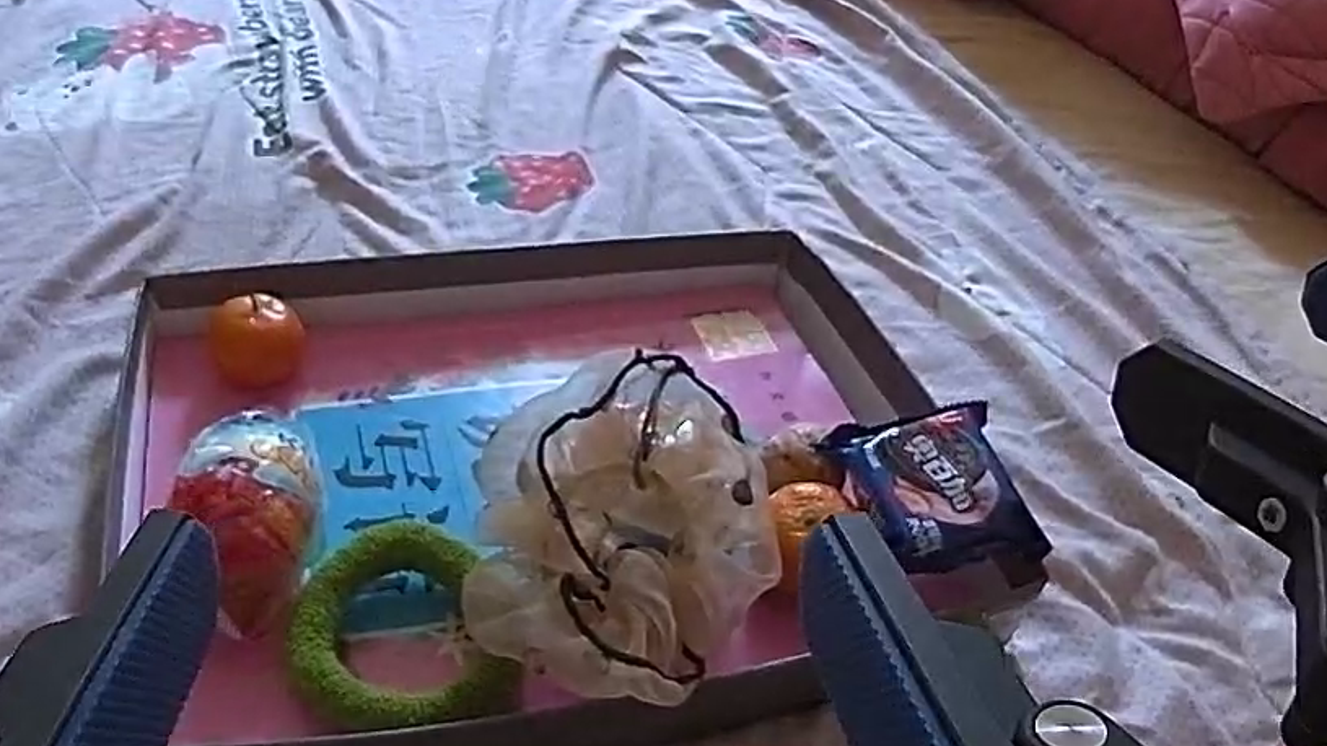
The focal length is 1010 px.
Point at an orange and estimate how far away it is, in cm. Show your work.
Location: (259, 339)
Edges: (240, 293), (273, 392)
Size in pixels = sqrt((273 - 240)^2 + (392 - 293)^2) = 104 px
Physical size: about 4.2 cm
Depth = focal length * physical size / size in pixels = 1010 * 4.2 / 104 = 40.8 cm
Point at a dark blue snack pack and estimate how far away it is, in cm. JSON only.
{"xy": [935, 491], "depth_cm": 30.8}
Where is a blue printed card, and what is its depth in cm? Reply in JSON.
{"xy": [414, 450], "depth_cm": 37.7}
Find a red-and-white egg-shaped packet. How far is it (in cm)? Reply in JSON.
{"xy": [251, 507], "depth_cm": 28.7}
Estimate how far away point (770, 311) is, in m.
0.46
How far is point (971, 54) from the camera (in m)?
0.77
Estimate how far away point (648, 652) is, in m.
0.25
